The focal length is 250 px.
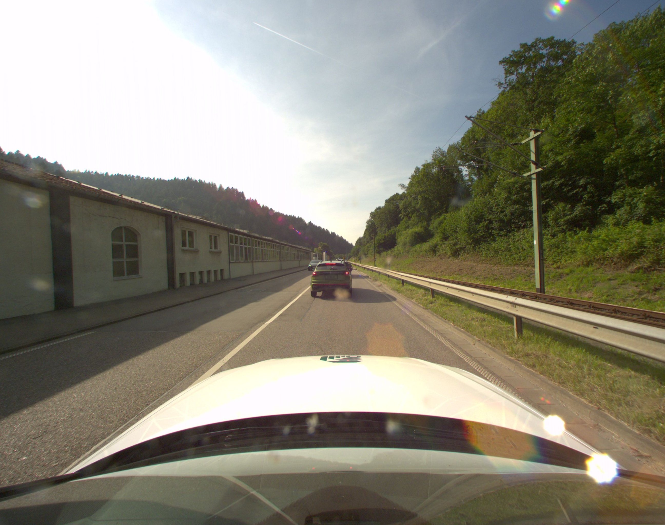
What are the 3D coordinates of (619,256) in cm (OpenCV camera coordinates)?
(1513, -21, 1334)

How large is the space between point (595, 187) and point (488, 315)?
21.8 meters

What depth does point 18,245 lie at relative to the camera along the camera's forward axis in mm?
7090

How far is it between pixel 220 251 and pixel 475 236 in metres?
25.2

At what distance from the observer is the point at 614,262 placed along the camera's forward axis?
14132mm

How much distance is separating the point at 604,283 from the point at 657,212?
24.6 feet

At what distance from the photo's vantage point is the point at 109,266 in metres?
9.82

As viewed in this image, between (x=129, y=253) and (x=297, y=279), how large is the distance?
1073 cm

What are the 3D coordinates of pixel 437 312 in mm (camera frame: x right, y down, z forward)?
(2596, 1320, 6412)

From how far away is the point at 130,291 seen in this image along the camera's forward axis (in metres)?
10.8

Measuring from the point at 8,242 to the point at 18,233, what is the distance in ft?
1.15

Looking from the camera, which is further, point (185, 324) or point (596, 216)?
point (596, 216)

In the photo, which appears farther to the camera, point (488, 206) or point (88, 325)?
point (488, 206)

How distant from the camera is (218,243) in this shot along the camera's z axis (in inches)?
749

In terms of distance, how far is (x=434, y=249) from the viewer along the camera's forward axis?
37.7 meters

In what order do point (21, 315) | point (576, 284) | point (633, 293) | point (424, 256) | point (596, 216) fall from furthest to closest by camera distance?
point (424, 256), point (596, 216), point (576, 284), point (633, 293), point (21, 315)

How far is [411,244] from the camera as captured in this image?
53594mm

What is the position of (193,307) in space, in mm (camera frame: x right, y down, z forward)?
(-4781, 1520, 8251)

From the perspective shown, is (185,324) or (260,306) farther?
(260,306)

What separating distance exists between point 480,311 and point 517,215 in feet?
73.8

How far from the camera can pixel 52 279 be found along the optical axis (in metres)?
7.87

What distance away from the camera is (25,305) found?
720 cm

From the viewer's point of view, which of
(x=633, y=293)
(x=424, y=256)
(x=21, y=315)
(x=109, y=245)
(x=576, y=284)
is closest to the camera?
(x=21, y=315)
